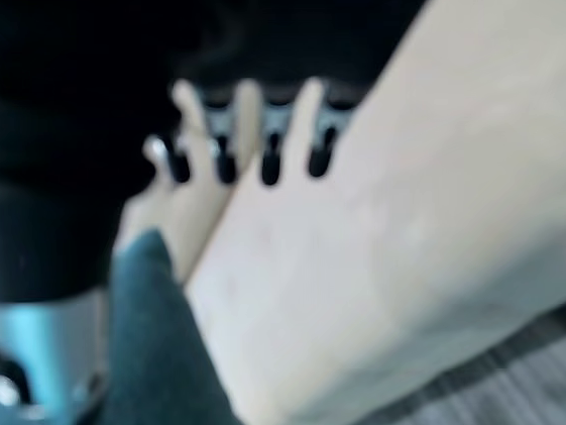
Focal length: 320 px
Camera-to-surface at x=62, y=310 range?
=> about 5.8 centimeters
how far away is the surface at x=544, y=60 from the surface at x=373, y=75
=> about 16.3 centimeters
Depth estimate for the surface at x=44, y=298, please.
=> about 5.5 centimeters
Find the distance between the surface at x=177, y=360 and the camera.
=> about 9.3 centimeters
